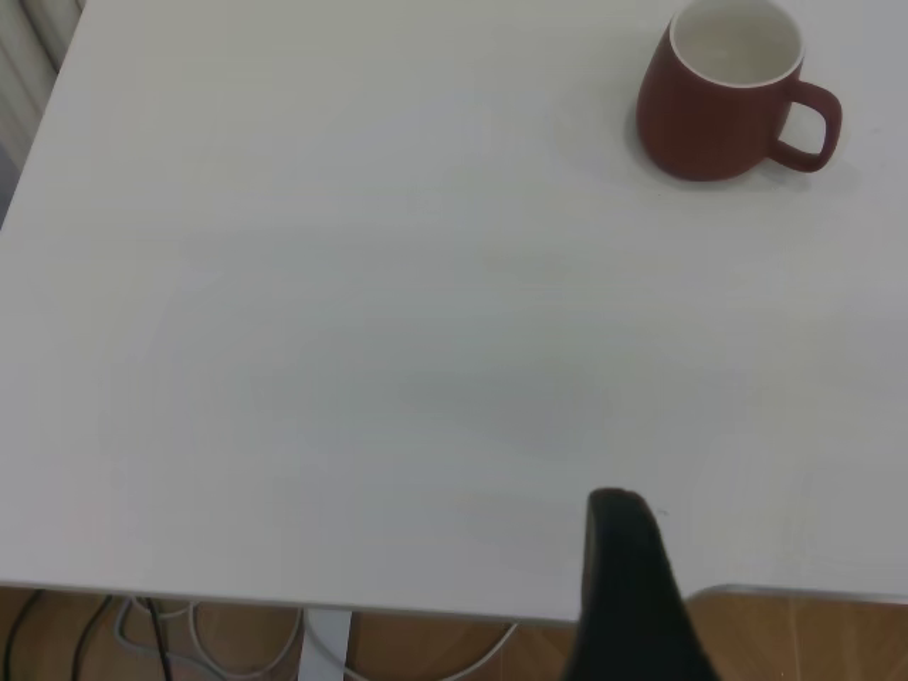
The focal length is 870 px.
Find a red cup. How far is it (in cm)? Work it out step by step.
Pixel: (720, 88)
Edges: (640, 90), (825, 90)
Apparent span = 825 − 640 = 185 px
Physical span ≈ 11.1 cm
Distance from the camera = focal length × physical span ÷ apparent span = 870 × 11.1 ÷ 185 = 52.2 cm
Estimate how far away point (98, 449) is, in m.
0.500
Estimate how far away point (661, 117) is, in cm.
55.2
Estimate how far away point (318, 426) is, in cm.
50.5
